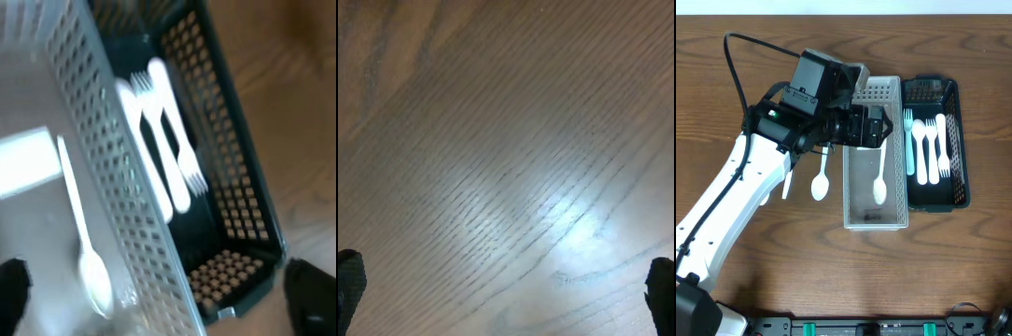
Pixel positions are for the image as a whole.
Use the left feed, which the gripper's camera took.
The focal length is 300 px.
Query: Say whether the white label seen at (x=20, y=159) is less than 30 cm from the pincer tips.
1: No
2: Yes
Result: 2
